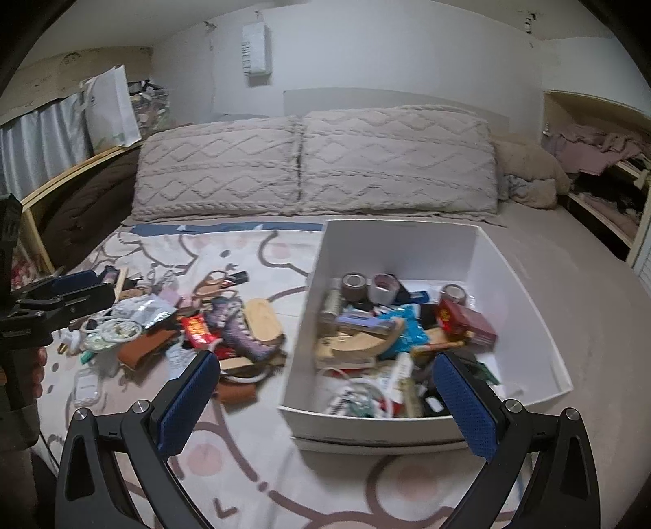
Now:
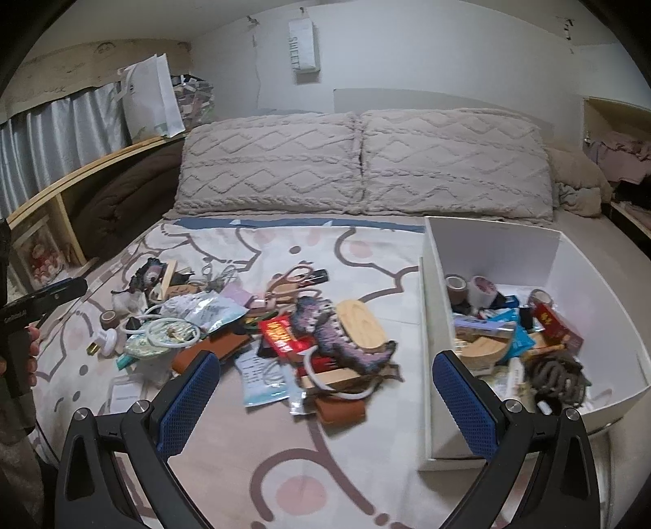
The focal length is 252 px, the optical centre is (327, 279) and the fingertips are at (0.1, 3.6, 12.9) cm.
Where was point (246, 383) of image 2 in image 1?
[171, 369]
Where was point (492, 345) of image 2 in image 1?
[367, 340]
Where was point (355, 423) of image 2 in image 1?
[249, 403]
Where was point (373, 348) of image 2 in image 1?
[268, 340]
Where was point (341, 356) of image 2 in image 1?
[236, 347]
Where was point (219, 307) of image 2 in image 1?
[155, 308]
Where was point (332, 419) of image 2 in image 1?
[226, 398]
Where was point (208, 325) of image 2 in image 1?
[147, 323]
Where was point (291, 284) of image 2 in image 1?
[213, 285]
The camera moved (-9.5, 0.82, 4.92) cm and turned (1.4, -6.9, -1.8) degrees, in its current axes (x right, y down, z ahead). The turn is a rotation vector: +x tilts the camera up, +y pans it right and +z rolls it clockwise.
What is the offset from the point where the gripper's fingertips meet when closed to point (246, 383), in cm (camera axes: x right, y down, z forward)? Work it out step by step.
In image 1: (171, 369)
Lens distortion: too large to triangulate
Depth ~ 25.9 cm
Right of the camera ~ -9.3 cm
Down from the camera ~ 11.8 cm
From the fingertips = (right, down, depth) - fingertips = (-9.3, 11.8, 25.9) - (0.1, 3.6, 12.9) = (-9.4, 8.2, 13.0) cm
Between the fingers? no
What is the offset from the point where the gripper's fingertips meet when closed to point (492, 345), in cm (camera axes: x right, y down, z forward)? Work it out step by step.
In image 1: (367, 340)
Lens distortion: too large to triangulate
Depth ~ 21.3 cm
Right of the camera ~ 17.0 cm
Down from the camera ~ 6.7 cm
From the fingertips = (right, down, depth) - fingertips = (17.0, 6.7, 21.3) - (0.1, 3.6, 12.9) = (16.9, 3.1, 8.4) cm
Between the fingers? no
